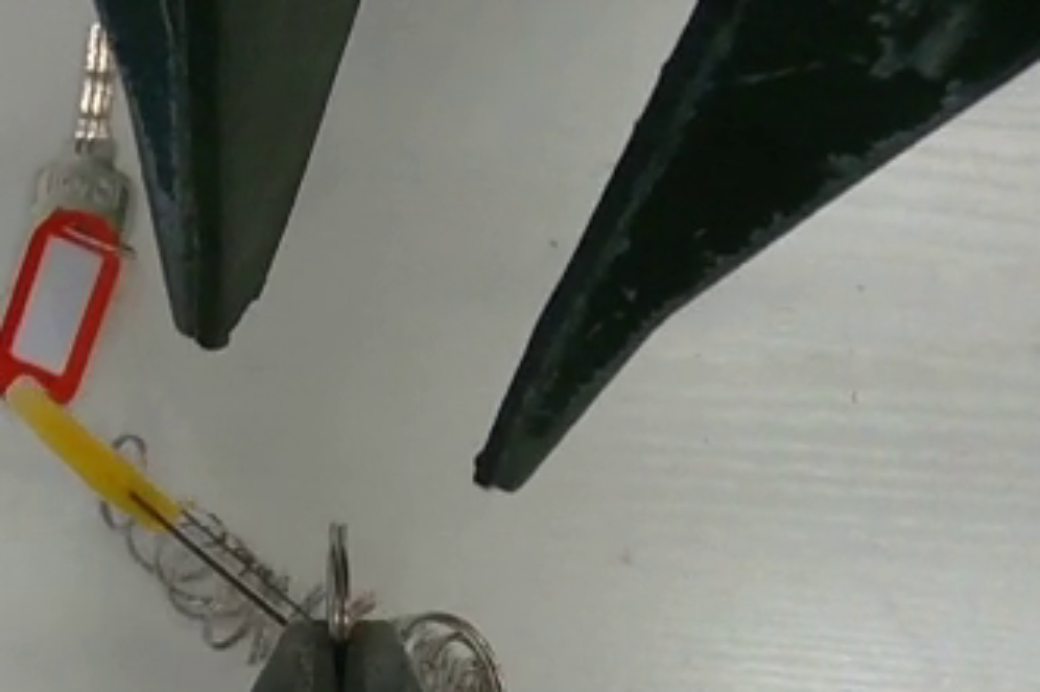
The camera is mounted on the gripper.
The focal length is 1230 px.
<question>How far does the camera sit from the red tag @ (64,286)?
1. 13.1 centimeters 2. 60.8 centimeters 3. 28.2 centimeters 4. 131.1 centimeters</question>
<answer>3.</answer>
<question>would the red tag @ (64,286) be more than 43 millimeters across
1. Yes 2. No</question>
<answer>2.</answer>
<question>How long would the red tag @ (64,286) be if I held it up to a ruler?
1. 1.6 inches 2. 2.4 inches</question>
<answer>1.</answer>
